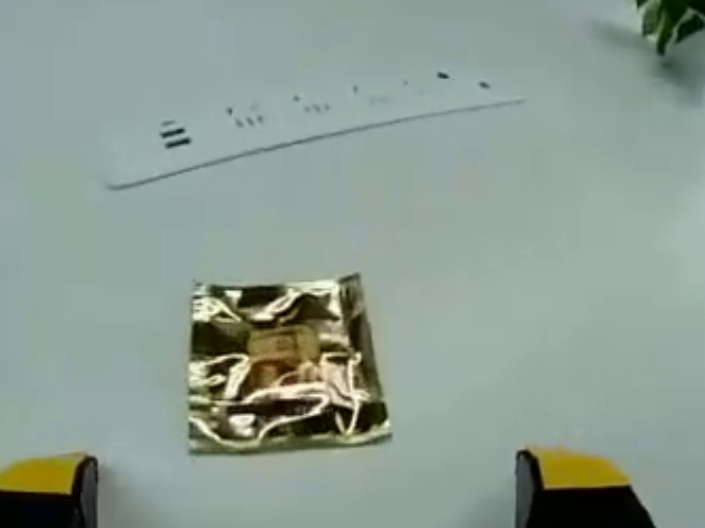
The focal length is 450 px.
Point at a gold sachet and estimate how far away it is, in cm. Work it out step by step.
Pixel: (281, 355)
Edge pixels: (190, 370), (372, 360)
Size in the image = √((372 − 190)² + (370 − 360)²) = 182 px
True size ≈ 6.2 cm
Distance = focal length × true size ÷ size in the image = 450 × 6.2 ÷ 182 = 15.3 cm
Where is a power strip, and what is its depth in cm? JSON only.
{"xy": [149, 149], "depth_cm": 21.6}
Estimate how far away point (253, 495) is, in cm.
11.9
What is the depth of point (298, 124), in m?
0.242
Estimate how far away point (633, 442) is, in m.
0.134
